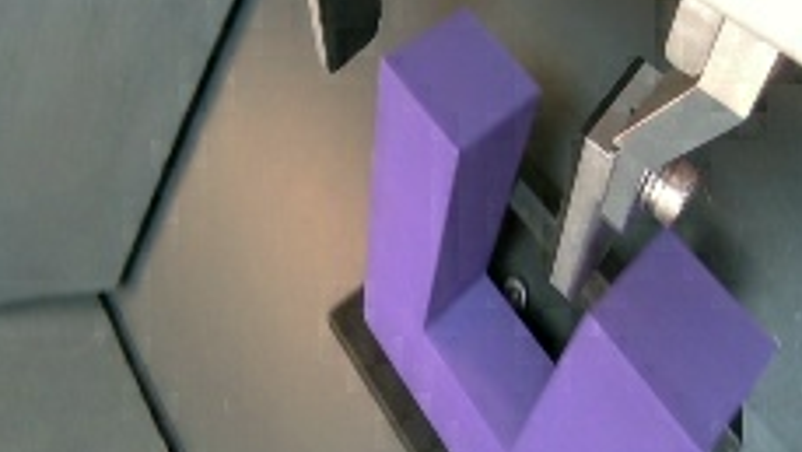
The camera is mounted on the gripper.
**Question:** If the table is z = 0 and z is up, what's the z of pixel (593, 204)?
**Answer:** 88 millimetres

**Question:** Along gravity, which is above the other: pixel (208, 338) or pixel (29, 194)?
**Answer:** pixel (29, 194)

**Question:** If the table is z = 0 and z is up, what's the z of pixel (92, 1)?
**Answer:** 49 millimetres

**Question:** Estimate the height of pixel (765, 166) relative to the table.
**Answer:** 0 millimetres

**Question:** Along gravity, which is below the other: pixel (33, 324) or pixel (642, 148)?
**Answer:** pixel (33, 324)

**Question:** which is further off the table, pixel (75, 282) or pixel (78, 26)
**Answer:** pixel (78, 26)

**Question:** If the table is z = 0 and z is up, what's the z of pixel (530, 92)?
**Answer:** 73 millimetres

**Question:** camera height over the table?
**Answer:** 209 millimetres

